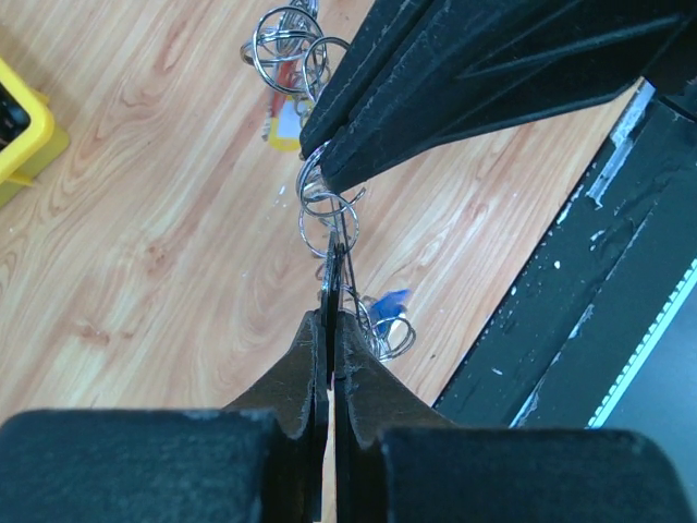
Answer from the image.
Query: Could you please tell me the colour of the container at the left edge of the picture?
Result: The container at the left edge is yellow.
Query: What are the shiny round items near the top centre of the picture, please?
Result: Metal rings
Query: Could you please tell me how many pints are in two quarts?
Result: There are four pints in two quarts.
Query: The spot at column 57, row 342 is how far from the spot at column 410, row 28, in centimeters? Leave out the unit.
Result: 43.1
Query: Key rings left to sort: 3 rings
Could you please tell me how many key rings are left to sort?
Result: 3 rings
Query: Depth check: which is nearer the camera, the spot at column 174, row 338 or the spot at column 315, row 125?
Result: spot at column 315, row 125
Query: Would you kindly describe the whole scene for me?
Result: A gripper at the bottom and another dark, tapered tool at the upper right meet around a tangle of shiny metal rings. Below them is a light wood-grain surface with a yellow container at the left. A dark, scuffed edge runs along the right side.
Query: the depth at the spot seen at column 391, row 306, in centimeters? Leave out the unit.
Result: 41.0
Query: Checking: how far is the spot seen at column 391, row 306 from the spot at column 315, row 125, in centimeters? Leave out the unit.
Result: 31.3
